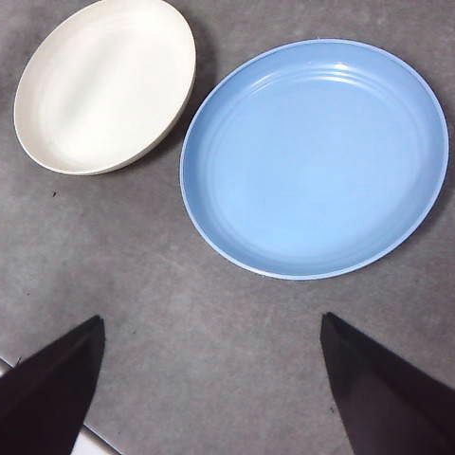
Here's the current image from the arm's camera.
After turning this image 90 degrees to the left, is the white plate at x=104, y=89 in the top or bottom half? bottom
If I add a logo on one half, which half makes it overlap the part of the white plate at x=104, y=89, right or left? left
